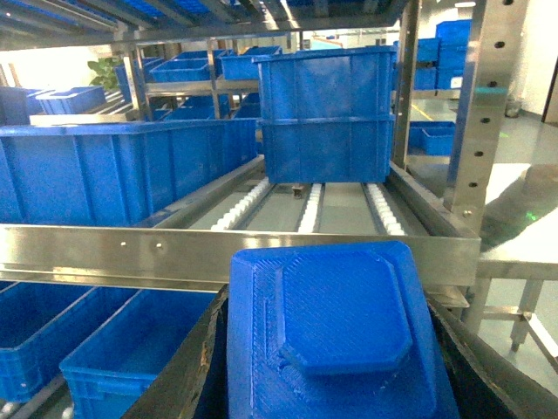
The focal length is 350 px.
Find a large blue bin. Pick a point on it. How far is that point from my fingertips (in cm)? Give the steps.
Where the fingertips would meet: at (317, 297), depth ~ 10.0 cm
Large blue bin: at (334, 148), depth ~ 90.9 cm
Forward = object depth - fingertip depth = 90.9 - 10.0 = 80.9 cm
Right of the fingertips ~ 11.3 cm
Down from the fingertips ~ -20.1 cm
Distance = sqrt(forward**2 + right**2 + down**2) = sqrt(80.9**2 + 11.3**2 + (-20.1)**2) = 84.1 cm
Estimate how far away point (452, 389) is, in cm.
7.3
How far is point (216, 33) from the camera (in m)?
1.238
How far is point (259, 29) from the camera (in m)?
1.212
